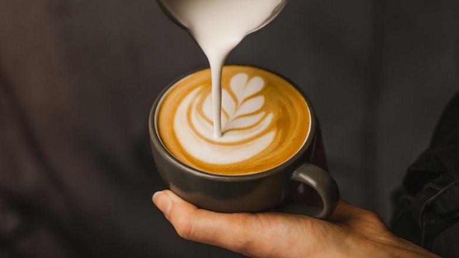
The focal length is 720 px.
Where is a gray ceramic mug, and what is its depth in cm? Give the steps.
Position in the image: (248, 184)
Edges: (156, 165), (338, 189)
Span in the image = sqrt((338 - 156)^2 + (189 - 165)^2) = 184 px
Actual span: about 11.0 cm
Distance from the camera = focal length * actual span / span in the image = 720 * 11.0 / 184 = 43.0 cm
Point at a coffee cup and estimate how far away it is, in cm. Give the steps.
Position in the image: (242, 145)
Edges: (150, 111), (336, 184)
Span in the image = sqrt((336 - 150)^2 + (184 - 111)^2) = 200 px
Actual span: about 12.5 cm
Distance from the camera = focal length * actual span / span in the image = 720 * 12.5 / 200 = 45.0 cm
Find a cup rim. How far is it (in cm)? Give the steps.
Position in the image: (226, 177)
Edges: (149, 133), (314, 136)
Span in the image = sqrt((314 - 149)^2 + (136 - 133)^2) = 165 px
Actual span: about 9.9 cm
Distance from the camera = focal length * actual span / span in the image = 720 * 9.9 / 165 = 43.2 cm
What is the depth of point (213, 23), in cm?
44.2
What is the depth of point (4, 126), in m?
0.592
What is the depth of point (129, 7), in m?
0.621
